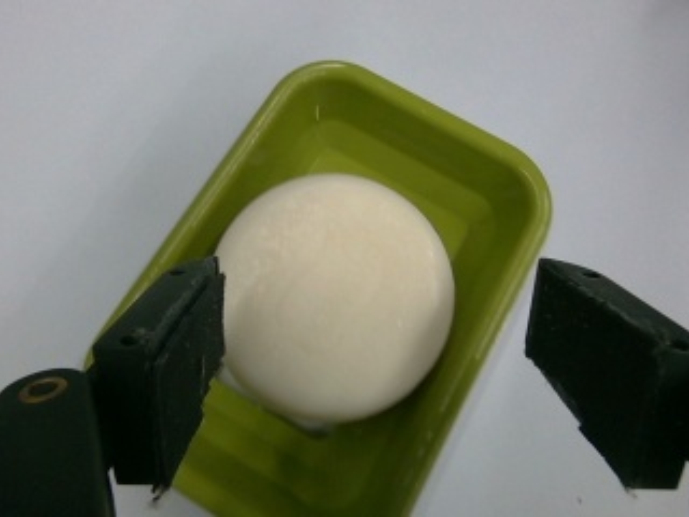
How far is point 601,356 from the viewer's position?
78 mm

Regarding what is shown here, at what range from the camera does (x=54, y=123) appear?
0.176 meters

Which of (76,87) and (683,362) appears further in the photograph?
(76,87)

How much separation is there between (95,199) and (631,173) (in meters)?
0.205

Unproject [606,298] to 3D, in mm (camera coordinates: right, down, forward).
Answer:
(44, 7, 79)

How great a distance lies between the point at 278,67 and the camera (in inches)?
7.41

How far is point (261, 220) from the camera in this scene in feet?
0.418

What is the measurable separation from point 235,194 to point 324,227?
0.110ft

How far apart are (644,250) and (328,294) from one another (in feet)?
0.423

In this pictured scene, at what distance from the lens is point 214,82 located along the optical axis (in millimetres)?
185

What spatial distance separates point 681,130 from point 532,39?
0.232ft

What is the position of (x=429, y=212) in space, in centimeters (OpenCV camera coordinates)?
(3.0, -1.6, 16.4)

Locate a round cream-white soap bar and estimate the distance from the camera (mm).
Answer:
(336,296), 123 mm

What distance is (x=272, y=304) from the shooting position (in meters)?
0.122

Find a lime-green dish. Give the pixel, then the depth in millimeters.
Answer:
[515,194], 146 millimeters

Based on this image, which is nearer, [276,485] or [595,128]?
[276,485]

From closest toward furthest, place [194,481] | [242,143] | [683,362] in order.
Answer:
[683,362]
[194,481]
[242,143]

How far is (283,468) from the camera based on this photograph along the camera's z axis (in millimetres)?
141

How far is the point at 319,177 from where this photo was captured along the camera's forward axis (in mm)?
133
